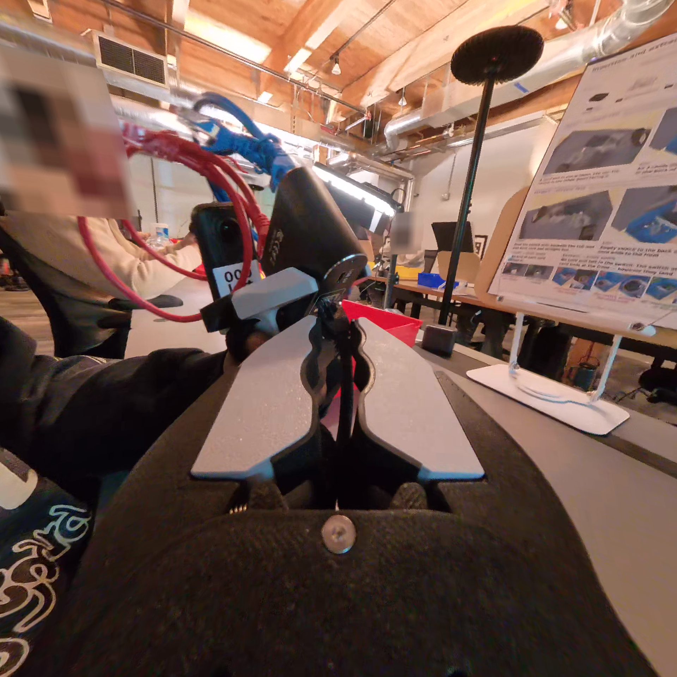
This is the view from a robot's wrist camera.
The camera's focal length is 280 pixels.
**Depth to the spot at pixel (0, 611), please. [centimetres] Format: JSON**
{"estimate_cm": 14.9}

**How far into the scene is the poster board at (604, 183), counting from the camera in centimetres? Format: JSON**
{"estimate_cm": 44.9}

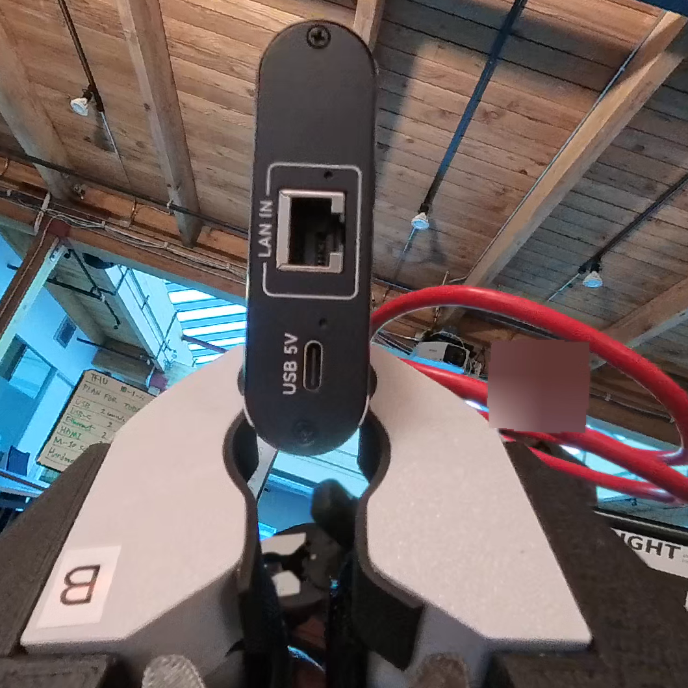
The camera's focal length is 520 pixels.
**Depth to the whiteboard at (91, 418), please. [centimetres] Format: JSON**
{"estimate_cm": 151.8}

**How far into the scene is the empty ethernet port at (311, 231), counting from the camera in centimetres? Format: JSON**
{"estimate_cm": 9.9}

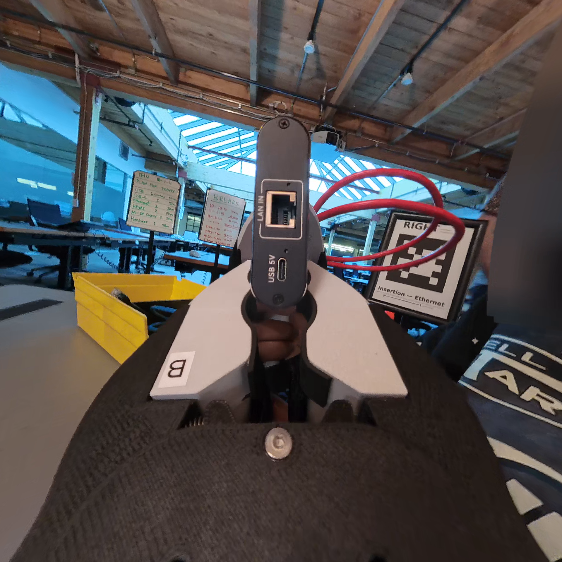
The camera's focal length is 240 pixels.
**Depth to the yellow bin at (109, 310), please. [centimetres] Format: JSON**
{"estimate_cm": 35.8}

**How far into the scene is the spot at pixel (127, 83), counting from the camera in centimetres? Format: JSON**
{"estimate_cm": 365.1}

